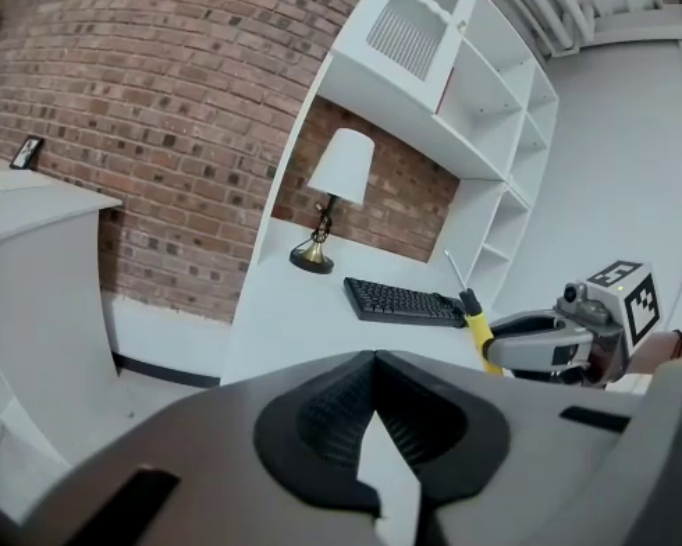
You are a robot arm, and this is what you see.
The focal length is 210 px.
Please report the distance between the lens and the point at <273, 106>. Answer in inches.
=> 22.6
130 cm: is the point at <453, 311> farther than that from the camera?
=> no
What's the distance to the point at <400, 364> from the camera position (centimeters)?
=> 9.5
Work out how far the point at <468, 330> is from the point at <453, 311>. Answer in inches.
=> 2.8
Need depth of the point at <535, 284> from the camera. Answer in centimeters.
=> 90.0
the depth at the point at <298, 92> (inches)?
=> 22.5
